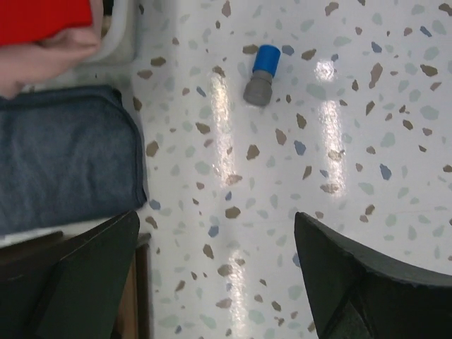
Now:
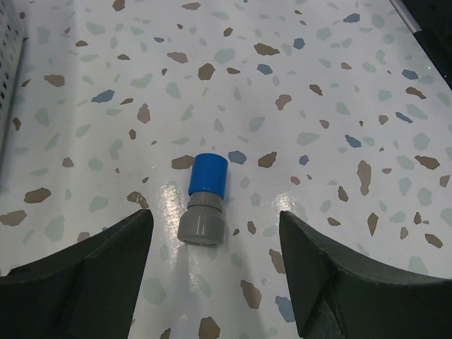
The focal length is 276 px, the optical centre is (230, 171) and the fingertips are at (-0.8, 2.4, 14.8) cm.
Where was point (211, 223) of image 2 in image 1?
[264, 91]
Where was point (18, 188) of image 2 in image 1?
[146, 55]
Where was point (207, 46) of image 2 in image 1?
out of view
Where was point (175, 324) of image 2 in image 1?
[235, 145]
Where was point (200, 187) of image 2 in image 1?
[261, 67]
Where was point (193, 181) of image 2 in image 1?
[256, 63]
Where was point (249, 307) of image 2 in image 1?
[278, 143]
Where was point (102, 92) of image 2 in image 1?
out of view
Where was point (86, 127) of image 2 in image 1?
[186, 16]
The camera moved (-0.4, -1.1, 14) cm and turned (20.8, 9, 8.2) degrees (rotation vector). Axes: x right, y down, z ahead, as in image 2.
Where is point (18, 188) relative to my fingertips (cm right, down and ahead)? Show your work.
In image 1: (146, 55)
Lens distortion: small
Corrected for the turn = (146, 55) rotated by (-20.8, -9, -8.2) degrees = (95, 173)
Disparity in x = 95 - 18 = 77 px
Pixels from centre = 95 - 230 = -135 px
Depth = (focal length × move right - pixels from centre × move ahead) / disparity = (276 × (-0.4) - (-135) × 14) / 77 = (-110.4 - (-1890)) / 77 = 1779.6 / 77 = 23.1 cm
Right of the camera ≈ -18.0 cm
Down from the camera ≈ 1.5 cm
From the fingertips = (right, down, depth) - fingertips = (-18.0, 1.5, 23.1) - (-0.8, 2.4, 14.8) = (-17.2, -0.9, 8.3) cm
Would closing now pinch that exact spot? no
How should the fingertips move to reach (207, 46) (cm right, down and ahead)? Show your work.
In image 1: out of view, so can't triangulate
Depth ≈ 28.3 cm
Right of the camera ≈ -2.4 cm
Down from the camera ≈ -13.0 cm
From the fingertips = (right, down, depth) - fingertips = (-2.4, -13.0, 28.3) - (-0.8, 2.4, 14.8) = (-1.6, -15.4, 13.5) cm
Would closing now pinch that exact spot? no
